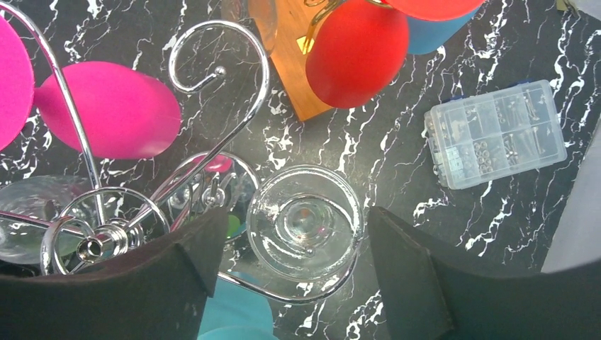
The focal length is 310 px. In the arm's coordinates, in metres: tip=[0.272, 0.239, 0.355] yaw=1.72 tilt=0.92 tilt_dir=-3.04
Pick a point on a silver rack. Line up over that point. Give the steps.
Silver rack: pixel (118, 236)
Where the gripper would land: (297, 212)
Error right in the image ~ -0.089 m
Error up in the image ~ -0.012 m
Image right, in the arm's axes = (cos(yaw), sin(yaw)) = (cos(1.72), sin(1.72)) = (-0.149, 0.989)
Image up, in the arm's axes = (-sin(yaw), cos(yaw)) = (-0.989, -0.149)
Move = error right * image right + error up * image up = -0.089 * (-0.149, 0.989) + (-0.012) * (-0.989, -0.149) = (0.025, -0.086) m
Goal = tip + move = (0.272, 0.239) + (0.025, -0.086) = (0.297, 0.153) m
Distance to move = sqrt(0.025**2 + (-0.086)**2) = 0.090 m
Lined up already (within 0.02 m)? 0.090 >= 0.02, so no
